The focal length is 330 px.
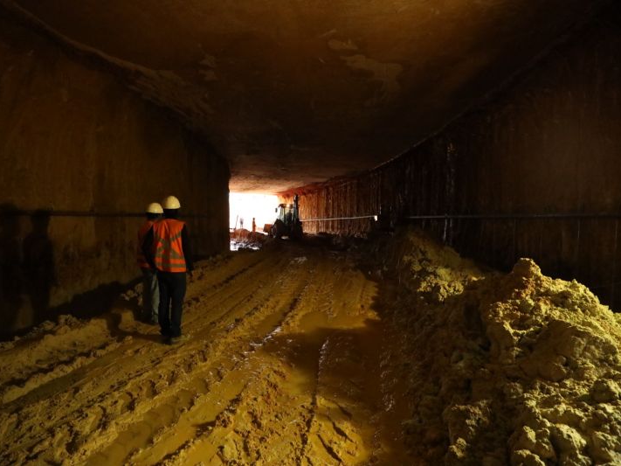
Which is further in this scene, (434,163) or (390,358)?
(434,163)

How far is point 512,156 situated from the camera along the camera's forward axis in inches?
223

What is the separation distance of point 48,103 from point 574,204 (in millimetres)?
7177

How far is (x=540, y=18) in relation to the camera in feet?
13.6

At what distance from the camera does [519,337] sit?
106 inches

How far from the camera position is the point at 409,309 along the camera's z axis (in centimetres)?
492

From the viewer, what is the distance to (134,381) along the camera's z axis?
321 cm

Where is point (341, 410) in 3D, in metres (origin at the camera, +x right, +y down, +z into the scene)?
(0.26, 1.52, 2.88)

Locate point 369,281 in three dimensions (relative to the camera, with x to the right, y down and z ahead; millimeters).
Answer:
(1206, 995, 6953)

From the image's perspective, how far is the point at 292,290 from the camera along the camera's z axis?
21.3 ft

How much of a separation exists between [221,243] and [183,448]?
9070 mm

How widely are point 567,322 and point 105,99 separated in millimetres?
6798

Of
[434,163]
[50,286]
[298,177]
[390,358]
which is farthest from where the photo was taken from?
[298,177]

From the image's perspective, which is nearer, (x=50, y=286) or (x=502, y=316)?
(x=502, y=316)

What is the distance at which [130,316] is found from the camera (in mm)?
5057

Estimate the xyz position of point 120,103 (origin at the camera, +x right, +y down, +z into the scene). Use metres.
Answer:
(-3.40, -2.30, 5.90)

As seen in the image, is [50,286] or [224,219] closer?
[50,286]

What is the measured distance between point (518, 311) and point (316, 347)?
87.1 inches

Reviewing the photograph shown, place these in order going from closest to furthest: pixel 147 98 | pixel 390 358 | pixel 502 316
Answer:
pixel 502 316
pixel 390 358
pixel 147 98

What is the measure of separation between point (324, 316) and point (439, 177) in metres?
5.23

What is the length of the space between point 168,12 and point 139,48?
1.12m

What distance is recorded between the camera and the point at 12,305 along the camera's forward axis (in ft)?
13.6

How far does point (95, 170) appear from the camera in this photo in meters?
5.44
